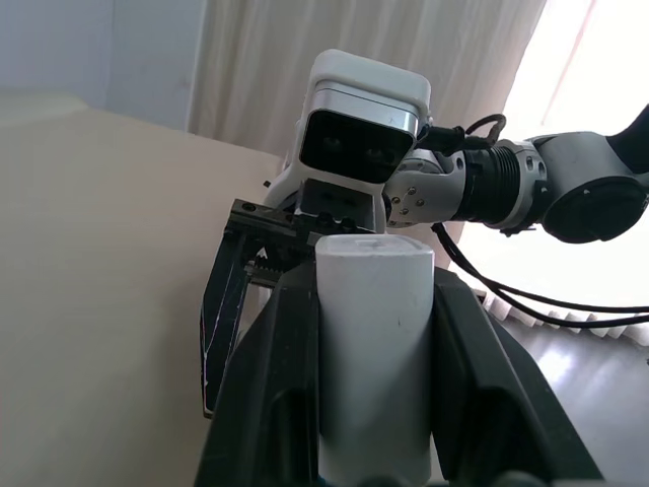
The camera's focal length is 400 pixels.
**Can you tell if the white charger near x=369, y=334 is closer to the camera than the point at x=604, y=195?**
yep

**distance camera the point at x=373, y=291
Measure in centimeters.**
7.0

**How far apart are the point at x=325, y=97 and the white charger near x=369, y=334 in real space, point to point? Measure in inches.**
3.9

